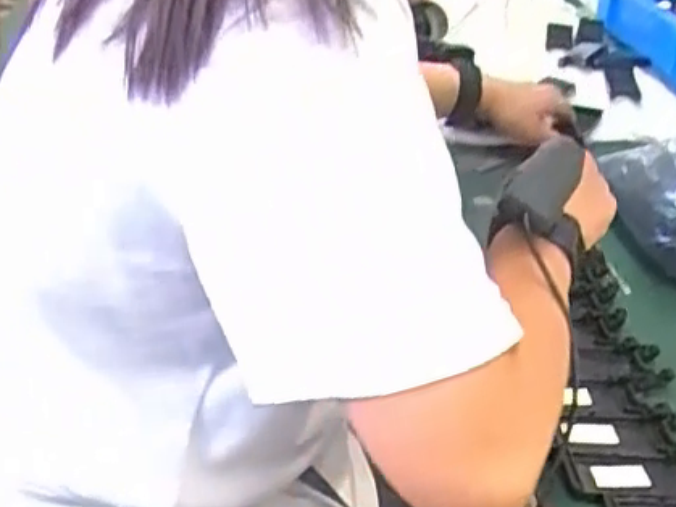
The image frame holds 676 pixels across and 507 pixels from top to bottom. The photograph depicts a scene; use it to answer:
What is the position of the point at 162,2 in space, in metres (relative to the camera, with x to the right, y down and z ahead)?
(-0.072, -0.103, 0.396)

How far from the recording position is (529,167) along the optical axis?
568mm

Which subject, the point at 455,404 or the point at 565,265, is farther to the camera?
the point at 565,265

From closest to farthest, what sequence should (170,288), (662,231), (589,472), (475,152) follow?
(170,288) < (589,472) < (662,231) < (475,152)

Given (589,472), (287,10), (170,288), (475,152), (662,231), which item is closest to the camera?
(287,10)

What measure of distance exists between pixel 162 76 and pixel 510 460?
0.233m

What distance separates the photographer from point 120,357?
1.712 feet

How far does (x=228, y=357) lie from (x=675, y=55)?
883 millimetres

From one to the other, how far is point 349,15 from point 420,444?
0.191 metres

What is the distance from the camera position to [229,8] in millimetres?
386

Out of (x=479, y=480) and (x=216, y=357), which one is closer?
(x=479, y=480)

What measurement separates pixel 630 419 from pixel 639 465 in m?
0.046

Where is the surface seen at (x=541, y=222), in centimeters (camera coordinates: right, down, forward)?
(11.7, -1.8, 53.1)

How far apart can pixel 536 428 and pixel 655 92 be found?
0.767 meters

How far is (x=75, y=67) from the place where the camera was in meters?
0.451

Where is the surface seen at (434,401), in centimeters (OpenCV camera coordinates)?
(4.3, 6.5, 40.8)

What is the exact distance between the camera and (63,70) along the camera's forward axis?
461 mm

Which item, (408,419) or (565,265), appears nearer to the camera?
(408,419)

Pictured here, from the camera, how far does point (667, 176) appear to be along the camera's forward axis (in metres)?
0.788

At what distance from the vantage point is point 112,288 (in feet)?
1.634

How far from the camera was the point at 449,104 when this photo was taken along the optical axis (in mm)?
902

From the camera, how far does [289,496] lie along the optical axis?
0.615m

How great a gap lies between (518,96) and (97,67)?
0.606 metres
